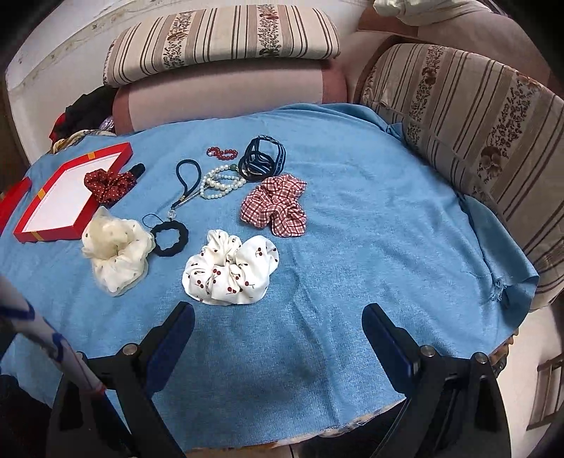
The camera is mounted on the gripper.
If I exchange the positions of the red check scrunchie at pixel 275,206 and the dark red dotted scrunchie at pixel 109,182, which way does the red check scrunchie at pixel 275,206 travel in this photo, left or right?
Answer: left
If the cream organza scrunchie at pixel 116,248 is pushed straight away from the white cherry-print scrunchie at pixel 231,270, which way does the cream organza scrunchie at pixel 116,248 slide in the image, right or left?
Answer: left
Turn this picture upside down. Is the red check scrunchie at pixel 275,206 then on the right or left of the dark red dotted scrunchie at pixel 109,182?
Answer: left
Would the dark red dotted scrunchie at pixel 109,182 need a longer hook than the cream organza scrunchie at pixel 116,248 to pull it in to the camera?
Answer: yes
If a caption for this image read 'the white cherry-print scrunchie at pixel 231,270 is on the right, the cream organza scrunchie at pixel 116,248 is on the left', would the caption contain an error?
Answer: no
